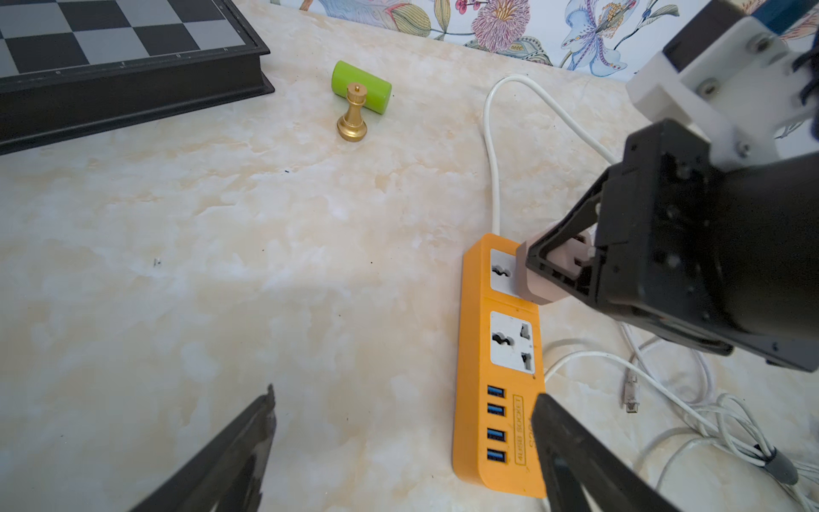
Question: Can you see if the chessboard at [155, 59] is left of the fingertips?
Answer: Yes

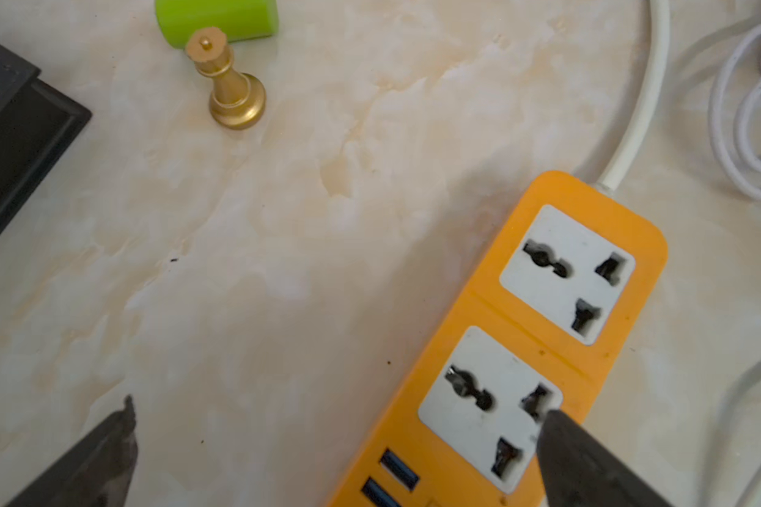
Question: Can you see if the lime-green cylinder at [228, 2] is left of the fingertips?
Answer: Yes

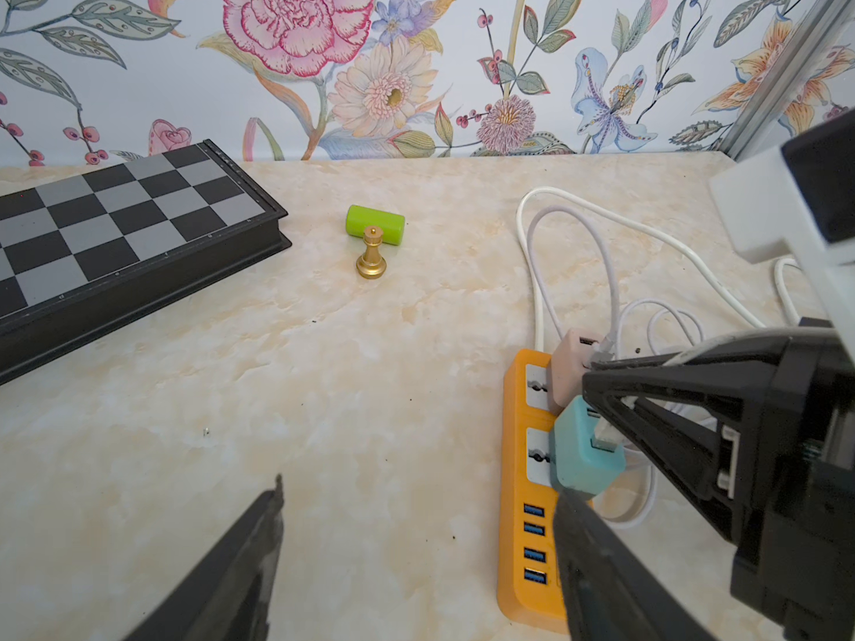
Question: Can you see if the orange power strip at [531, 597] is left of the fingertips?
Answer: No

